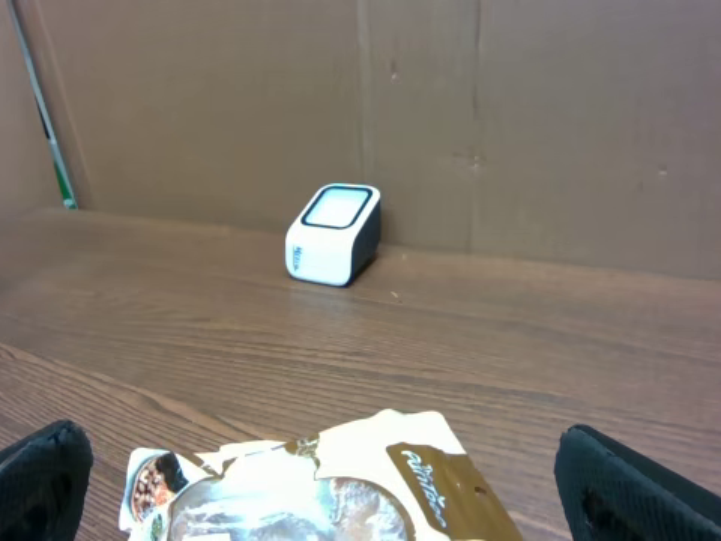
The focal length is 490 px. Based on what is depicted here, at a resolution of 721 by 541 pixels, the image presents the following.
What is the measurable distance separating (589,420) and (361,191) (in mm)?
368

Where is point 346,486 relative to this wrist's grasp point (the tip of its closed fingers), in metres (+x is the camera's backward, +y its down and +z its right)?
(-0.181, 0.088, -0.001)

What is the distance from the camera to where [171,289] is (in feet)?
1.951

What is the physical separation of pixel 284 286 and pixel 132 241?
0.332m

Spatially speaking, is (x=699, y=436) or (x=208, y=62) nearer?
(x=699, y=436)

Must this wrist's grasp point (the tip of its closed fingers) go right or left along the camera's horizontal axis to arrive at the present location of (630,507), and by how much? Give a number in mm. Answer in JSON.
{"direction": "right", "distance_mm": 48}

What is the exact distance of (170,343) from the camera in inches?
18.95

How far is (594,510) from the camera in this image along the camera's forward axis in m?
0.086

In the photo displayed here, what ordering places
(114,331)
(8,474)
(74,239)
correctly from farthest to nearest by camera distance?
(74,239) > (114,331) > (8,474)

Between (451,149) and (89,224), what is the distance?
66.0 centimetres

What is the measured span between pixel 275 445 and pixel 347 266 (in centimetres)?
27.2

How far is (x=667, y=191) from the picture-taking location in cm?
53.4

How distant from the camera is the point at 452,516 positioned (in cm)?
27.1

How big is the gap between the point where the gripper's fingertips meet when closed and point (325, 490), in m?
0.206

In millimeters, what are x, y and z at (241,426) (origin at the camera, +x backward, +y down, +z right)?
(-369, 119, -92)

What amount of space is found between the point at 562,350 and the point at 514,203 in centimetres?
22.1

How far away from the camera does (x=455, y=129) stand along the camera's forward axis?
596 mm

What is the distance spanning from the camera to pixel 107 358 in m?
0.460

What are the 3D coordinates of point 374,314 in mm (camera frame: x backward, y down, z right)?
(-513, 46, 14)

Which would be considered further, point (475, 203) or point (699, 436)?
point (475, 203)

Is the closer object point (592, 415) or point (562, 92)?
point (592, 415)

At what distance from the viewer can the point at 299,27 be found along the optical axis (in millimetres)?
625

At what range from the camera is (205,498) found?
0.933 ft

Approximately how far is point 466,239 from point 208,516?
18.62 inches

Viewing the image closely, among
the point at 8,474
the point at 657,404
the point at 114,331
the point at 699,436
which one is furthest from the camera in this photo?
the point at 114,331

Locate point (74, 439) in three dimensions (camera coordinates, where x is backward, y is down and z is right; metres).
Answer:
(-0.087, 0.032, -0.053)

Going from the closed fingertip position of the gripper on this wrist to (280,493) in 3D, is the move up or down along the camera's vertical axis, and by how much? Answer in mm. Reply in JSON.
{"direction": "down", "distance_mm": 97}
